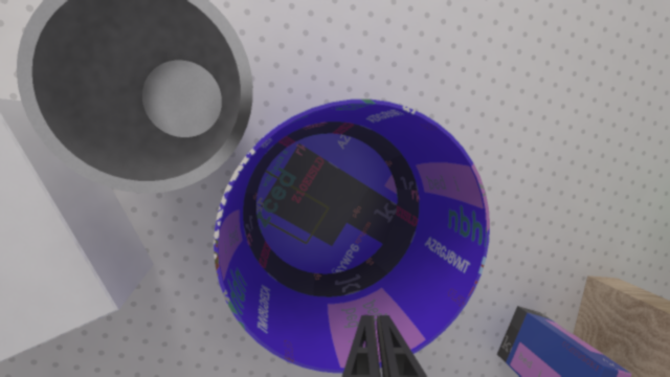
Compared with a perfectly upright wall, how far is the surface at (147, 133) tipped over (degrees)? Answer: 12
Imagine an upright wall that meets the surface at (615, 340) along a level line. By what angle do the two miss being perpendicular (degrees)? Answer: 90
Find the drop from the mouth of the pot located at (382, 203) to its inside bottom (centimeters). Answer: 7.0
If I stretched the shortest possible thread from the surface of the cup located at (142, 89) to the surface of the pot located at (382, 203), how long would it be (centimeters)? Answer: 0.4
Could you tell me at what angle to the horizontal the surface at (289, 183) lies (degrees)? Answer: 0
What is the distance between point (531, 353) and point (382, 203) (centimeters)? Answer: 13.1
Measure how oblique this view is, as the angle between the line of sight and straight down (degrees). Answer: 15
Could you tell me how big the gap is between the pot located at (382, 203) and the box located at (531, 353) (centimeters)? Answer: 9.4
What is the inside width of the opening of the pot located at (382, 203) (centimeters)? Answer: 10.5
